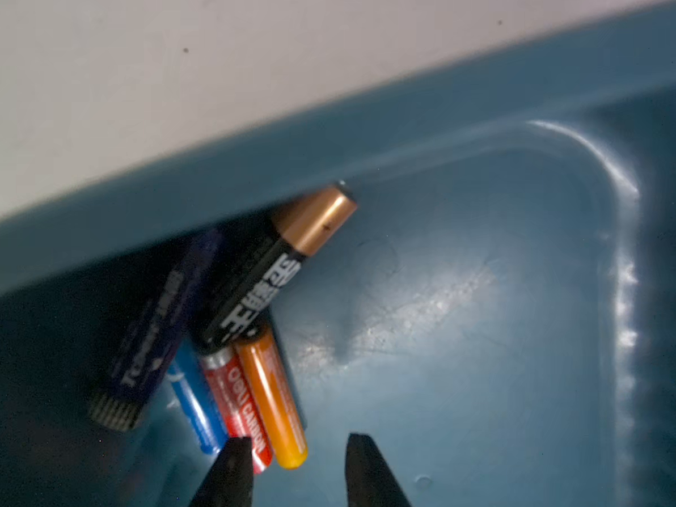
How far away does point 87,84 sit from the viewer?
0.082 metres

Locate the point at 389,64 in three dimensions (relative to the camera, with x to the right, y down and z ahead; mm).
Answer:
(11, -41, 87)

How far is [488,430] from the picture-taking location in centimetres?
13.0

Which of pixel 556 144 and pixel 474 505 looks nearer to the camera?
pixel 556 144

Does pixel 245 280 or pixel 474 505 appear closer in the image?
pixel 245 280

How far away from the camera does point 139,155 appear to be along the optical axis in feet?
0.292

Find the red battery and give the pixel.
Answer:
(237, 403)

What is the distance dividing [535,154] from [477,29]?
30 mm

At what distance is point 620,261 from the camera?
0.108 m

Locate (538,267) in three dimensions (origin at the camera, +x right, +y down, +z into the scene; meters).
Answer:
(0.053, 0.003, 0.108)

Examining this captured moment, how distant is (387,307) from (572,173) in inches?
2.16

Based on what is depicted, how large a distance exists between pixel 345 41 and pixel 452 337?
80 millimetres

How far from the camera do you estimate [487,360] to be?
119 mm

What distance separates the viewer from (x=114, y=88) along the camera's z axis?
8.3 cm

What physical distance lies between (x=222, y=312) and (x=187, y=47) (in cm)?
6.2

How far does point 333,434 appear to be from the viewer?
0.125m

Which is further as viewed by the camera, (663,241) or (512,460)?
(512,460)

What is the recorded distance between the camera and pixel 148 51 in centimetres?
8.1
